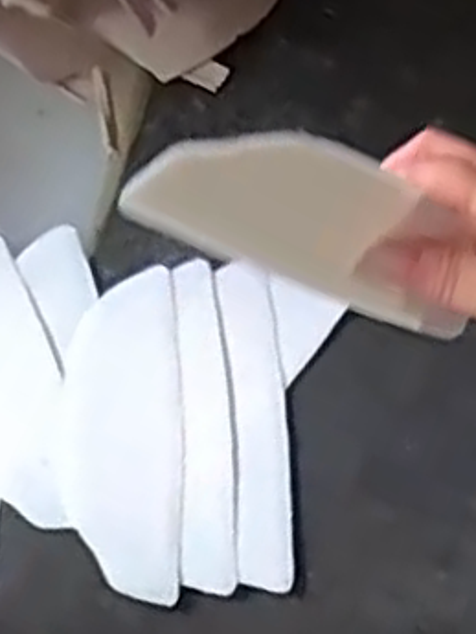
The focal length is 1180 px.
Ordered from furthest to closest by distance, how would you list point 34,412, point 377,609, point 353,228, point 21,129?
point 21,129 > point 34,412 > point 377,609 > point 353,228

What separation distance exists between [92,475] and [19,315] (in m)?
0.088

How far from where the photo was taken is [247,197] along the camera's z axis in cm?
41.4

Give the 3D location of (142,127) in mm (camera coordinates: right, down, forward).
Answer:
(-49, -98, 611)

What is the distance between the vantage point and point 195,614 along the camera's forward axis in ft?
1.656

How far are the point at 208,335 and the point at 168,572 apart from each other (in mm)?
108

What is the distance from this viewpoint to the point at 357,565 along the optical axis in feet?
1.652

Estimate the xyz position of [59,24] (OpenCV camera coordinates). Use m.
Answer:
(-0.092, -0.152, 0.613)

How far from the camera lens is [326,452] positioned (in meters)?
0.528

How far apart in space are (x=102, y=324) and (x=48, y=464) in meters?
0.068

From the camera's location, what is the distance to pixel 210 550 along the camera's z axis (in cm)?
51.1

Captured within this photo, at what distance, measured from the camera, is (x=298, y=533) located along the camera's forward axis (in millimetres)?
512

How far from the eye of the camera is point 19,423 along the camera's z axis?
0.549 meters

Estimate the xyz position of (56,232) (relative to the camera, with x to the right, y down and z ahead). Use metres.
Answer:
(-0.088, -0.042, 0.584)

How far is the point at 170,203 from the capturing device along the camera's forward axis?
1.335 ft

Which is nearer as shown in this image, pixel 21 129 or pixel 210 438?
pixel 210 438

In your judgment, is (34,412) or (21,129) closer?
(34,412)

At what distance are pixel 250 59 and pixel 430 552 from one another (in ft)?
0.895

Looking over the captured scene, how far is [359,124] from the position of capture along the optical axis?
596 millimetres

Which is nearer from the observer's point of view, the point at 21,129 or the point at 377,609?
the point at 377,609

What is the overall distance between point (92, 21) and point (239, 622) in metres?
0.312

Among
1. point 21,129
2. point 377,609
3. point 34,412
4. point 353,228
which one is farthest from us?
point 21,129

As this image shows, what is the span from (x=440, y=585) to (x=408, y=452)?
2.32 inches
